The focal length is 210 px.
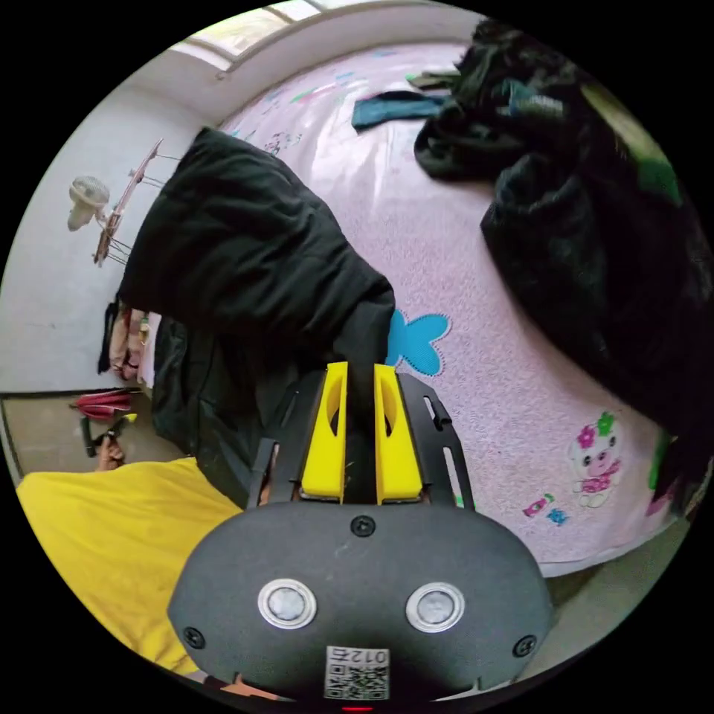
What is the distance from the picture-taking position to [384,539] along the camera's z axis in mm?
40
